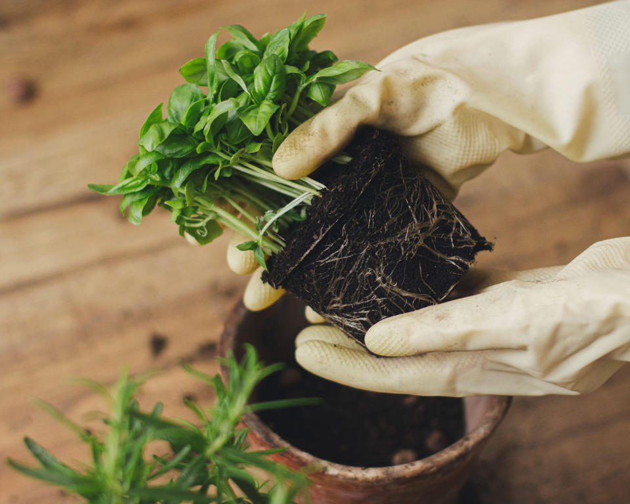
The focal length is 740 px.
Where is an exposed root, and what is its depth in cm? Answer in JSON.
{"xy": [375, 241], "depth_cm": 39.5}
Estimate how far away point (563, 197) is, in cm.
57.7
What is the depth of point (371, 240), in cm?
39.5
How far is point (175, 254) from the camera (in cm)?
58.2
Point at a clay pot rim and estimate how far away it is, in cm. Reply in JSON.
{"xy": [361, 471], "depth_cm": 36.3}
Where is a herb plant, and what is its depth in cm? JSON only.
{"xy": [233, 136], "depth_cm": 36.8}
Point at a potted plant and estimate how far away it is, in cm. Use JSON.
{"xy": [299, 221], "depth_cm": 40.9}
